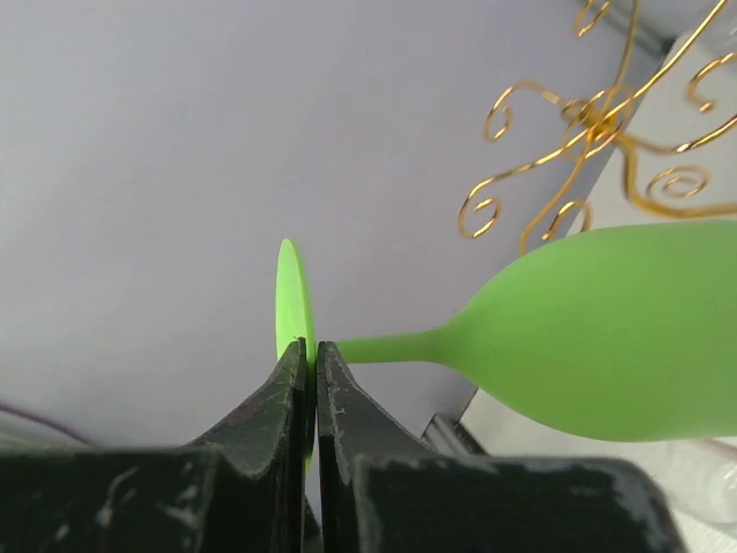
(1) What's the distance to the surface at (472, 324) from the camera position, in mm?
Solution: Around 166mm.
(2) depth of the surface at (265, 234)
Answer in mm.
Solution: Approximately 761mm.
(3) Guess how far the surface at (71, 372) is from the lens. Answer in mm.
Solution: The surface at (71, 372) sits about 732mm away.
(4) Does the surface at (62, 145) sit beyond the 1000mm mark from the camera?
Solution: No.
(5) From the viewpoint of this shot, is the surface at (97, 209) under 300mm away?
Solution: No.
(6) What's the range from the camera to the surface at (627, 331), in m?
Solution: Around 0.157m.
